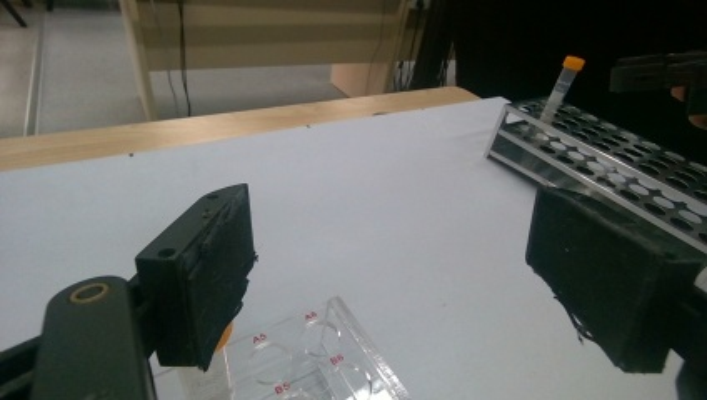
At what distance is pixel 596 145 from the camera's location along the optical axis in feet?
1.242

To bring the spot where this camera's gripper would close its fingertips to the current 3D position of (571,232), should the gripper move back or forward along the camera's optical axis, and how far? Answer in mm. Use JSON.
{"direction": "back", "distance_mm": 27}

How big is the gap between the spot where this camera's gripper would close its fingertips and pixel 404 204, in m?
0.256

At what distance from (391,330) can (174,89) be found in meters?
1.685

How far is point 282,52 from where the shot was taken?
156.0cm

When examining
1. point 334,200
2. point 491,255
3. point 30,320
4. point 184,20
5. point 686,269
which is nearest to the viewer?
point 686,269

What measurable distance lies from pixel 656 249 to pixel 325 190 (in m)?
0.309

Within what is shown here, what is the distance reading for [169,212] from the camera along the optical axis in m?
0.306

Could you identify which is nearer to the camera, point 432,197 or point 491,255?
point 491,255

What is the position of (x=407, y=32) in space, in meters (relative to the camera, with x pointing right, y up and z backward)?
(0.268, 0.822, -1.770)

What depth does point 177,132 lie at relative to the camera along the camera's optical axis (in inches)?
17.48

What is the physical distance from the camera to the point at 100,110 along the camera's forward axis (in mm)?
1748

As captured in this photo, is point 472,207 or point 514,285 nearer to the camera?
point 514,285

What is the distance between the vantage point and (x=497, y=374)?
0.234 meters

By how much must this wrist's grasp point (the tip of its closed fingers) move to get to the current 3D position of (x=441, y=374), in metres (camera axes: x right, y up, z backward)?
(0.046, -0.109, -0.117)

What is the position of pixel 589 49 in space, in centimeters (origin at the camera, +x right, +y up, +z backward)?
(67.0, 42.8, -101.8)

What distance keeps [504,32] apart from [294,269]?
1.315 m

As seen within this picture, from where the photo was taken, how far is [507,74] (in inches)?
51.17

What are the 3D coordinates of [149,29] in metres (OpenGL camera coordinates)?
(-0.729, 0.611, -1.284)

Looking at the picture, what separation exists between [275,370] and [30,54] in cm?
290.1

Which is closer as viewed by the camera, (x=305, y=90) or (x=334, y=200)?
(x=334, y=200)

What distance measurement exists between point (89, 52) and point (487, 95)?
8.021 feet

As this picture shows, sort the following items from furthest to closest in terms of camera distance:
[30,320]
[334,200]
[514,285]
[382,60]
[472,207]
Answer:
[382,60]
[472,207]
[334,200]
[514,285]
[30,320]

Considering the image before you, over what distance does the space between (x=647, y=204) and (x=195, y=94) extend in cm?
214.3

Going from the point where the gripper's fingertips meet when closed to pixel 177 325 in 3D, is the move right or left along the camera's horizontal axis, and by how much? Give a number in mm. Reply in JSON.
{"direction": "left", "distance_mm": 44}

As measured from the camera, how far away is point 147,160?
1.173 feet

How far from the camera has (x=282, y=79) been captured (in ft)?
7.922
